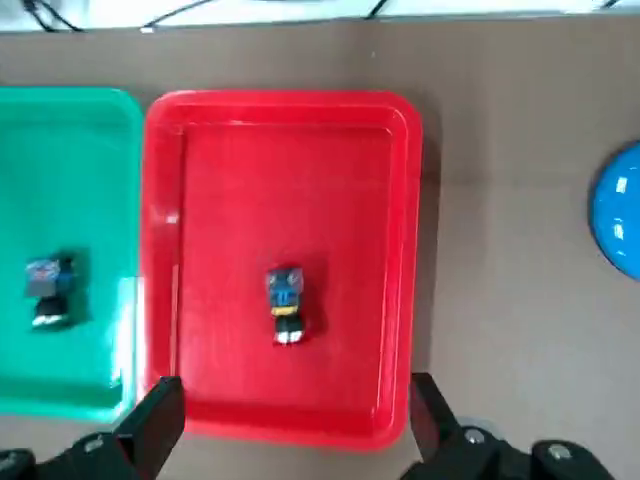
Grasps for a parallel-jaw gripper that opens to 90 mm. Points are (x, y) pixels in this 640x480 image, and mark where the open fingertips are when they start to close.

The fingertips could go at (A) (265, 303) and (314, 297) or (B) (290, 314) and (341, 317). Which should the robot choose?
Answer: A

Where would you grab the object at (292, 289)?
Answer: [[264, 302], [314, 300]]

